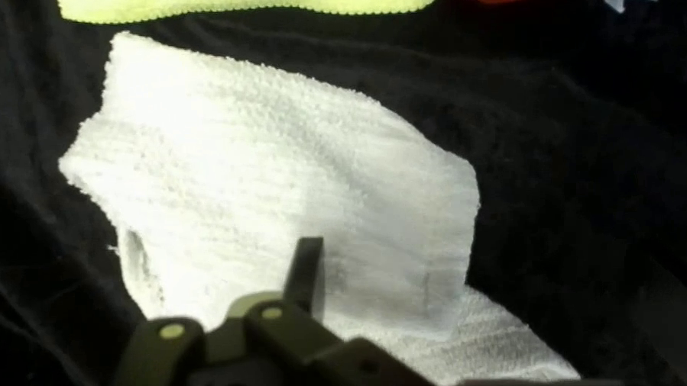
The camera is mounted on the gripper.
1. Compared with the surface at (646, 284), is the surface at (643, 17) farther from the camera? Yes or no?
Yes.
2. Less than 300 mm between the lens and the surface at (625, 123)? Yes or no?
Yes.
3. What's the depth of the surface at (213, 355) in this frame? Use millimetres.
Approximately 112 mm.
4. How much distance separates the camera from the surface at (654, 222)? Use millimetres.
Somewhere near 193 mm.
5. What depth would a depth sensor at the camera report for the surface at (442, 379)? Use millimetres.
The surface at (442, 379) sits about 186 mm away.
